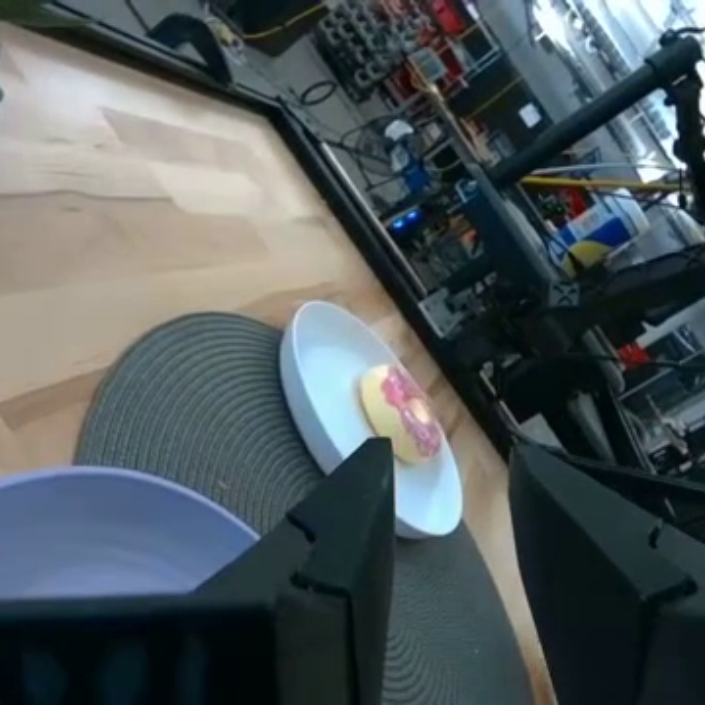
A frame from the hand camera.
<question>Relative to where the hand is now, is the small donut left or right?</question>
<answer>left</answer>
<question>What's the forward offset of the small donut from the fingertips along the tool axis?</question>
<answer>~33.5cm</answer>
